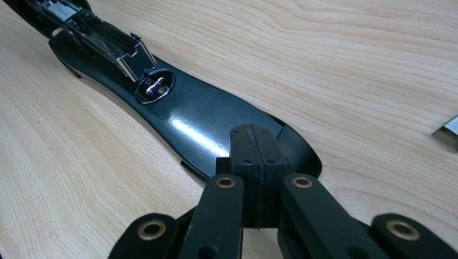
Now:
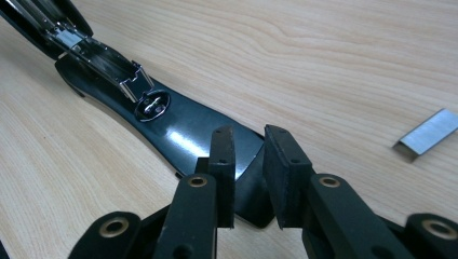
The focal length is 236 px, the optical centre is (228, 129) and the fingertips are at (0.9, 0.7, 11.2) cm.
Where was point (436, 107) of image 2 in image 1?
out of view
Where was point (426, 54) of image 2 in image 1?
out of view
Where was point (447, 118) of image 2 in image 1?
out of view
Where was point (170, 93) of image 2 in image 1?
[174, 72]
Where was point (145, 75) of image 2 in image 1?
[146, 50]
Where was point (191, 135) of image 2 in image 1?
[199, 119]
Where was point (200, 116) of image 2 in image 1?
[208, 97]
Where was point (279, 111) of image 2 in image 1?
[297, 93]
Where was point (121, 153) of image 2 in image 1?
[120, 139]
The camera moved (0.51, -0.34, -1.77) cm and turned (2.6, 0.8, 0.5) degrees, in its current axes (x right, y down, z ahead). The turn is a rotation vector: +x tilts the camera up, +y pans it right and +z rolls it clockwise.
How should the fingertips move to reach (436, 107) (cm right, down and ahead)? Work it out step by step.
Same point in image 1: out of view, so can't triangulate
Estimated depth ≈ 14.4 cm
Right of the camera ≈ 12.9 cm
Down from the camera ≈ -1.3 cm
Offset = (right, down, depth) − fingertips = (12.9, -1.3, 14.4) − (0.9, 0.7, 11.2) = (12.0, -2.0, 3.2) cm
Is that point where the fingertips would close? no
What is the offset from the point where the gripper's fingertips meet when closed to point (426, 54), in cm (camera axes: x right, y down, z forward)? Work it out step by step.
Same point in image 1: out of view, so can't triangulate
Estimated depth ≈ 16.7 cm
Right of the camera ≈ 14.2 cm
Down from the camera ≈ -5.4 cm
Offset = (right, down, depth) − fingertips = (14.2, -5.4, 16.7) − (0.9, 0.7, 11.2) = (13.3, -6.1, 5.5) cm
Is that point where the fingertips would close? no
